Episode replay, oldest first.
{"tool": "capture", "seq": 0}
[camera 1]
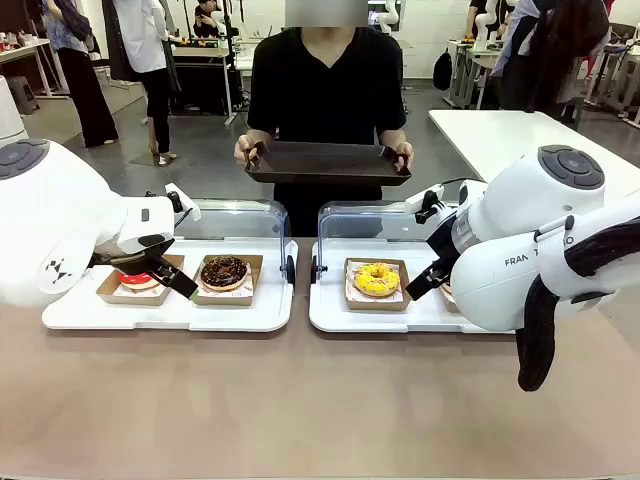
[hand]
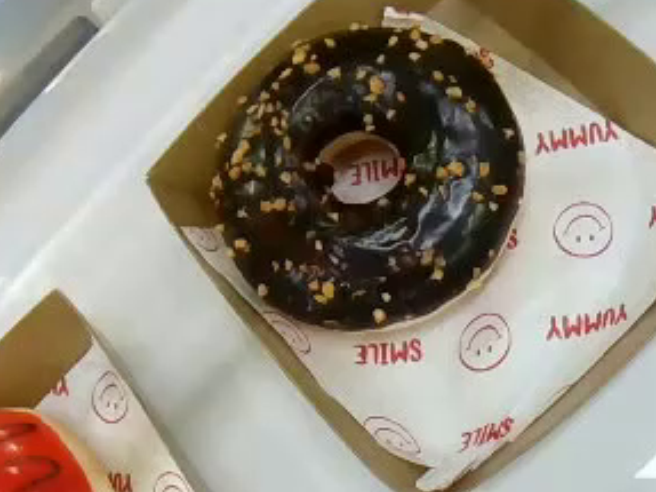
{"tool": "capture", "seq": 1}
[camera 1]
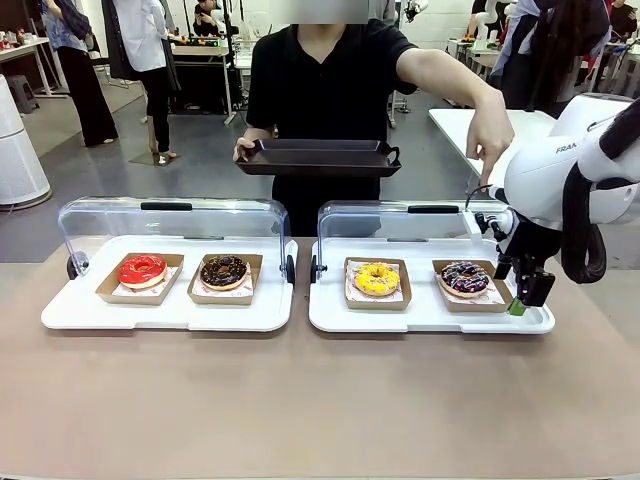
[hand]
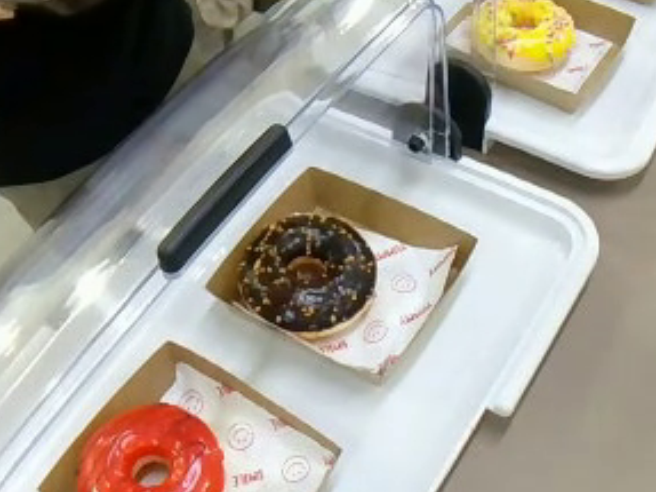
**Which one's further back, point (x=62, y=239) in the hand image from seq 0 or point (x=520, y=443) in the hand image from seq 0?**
Point (x=62, y=239) in the hand image from seq 0.

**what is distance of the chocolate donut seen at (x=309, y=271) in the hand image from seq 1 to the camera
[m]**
0.570 m.

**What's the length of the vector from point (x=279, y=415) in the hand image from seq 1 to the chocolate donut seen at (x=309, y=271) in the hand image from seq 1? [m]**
0.106 m.

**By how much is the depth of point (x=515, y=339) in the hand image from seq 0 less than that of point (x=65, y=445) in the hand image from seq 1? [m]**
0.281 m.

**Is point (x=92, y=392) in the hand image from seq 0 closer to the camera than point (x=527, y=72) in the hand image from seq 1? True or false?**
True.

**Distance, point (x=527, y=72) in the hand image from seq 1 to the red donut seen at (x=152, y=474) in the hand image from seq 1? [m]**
0.475 m.

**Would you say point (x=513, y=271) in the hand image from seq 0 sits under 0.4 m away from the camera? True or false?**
True.

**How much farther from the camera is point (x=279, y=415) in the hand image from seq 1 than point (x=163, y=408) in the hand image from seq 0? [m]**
0.267 m.

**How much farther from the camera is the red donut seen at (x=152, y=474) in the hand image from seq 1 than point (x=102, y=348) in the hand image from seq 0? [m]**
0.224 m.

